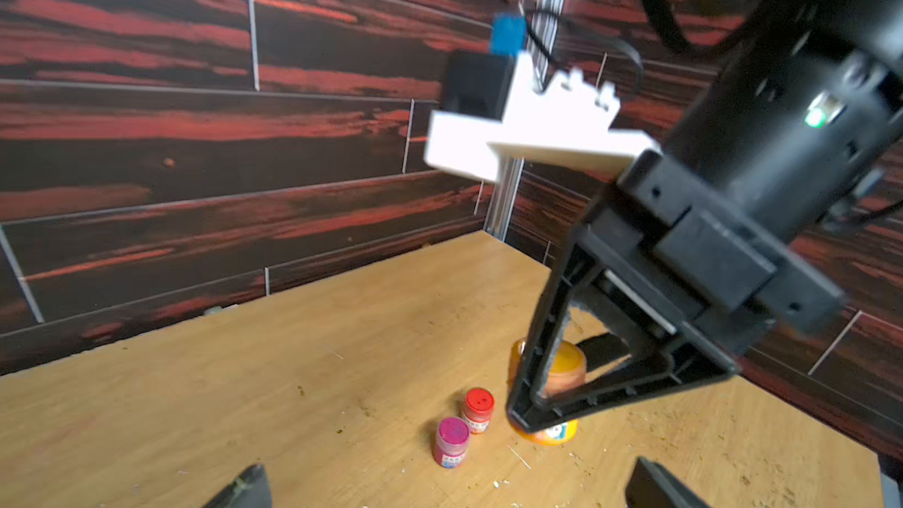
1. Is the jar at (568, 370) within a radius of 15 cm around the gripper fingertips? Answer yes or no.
yes
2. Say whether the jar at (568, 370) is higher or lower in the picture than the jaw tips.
higher
